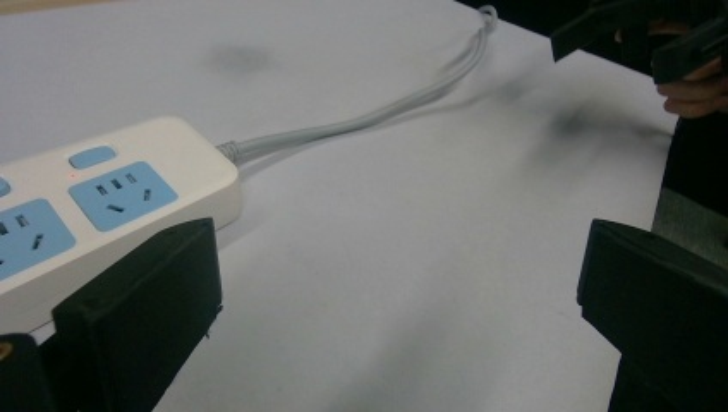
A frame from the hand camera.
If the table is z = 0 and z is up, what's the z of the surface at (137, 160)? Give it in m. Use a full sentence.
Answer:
The surface at (137, 160) is 0.028 m above the table.
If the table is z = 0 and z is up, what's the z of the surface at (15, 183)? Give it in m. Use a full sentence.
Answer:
The surface at (15, 183) is 0.029 m above the table.
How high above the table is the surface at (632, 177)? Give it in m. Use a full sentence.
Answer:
The surface at (632, 177) is 0.000 m above the table.
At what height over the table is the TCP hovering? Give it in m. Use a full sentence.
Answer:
The fingertips are 0.079 m off the table.
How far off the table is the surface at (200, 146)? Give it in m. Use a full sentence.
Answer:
The surface at (200, 146) is 0.028 m above the table.
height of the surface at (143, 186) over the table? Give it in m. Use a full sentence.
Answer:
Measured up from the table, the surface at (143, 186) is at 0.029 m.
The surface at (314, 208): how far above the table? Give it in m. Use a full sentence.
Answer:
Measured up from the table, the surface at (314, 208) is at 0.000 m.
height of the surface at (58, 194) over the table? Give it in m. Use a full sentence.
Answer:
Relative to the table, the height of the surface at (58, 194) is 0.029 m.
